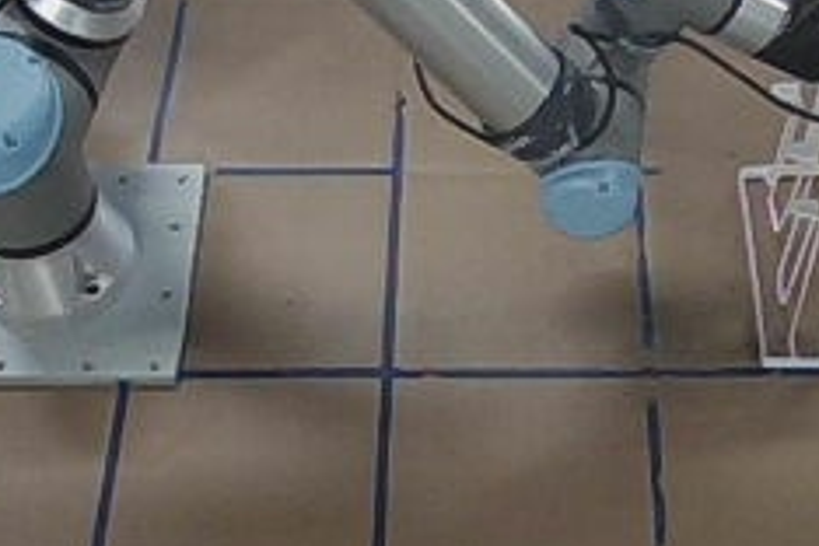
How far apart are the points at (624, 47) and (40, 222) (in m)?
0.509
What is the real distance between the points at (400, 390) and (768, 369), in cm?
33.6
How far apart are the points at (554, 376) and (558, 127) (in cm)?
29.0
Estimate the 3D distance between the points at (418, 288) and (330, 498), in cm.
23.3
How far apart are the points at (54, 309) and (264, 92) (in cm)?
33.9
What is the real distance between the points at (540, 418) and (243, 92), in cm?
49.9
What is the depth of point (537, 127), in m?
0.944
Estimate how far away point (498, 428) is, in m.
1.152
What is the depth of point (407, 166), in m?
1.303
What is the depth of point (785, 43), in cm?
101.3
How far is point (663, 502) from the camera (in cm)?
111.5
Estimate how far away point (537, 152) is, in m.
0.964
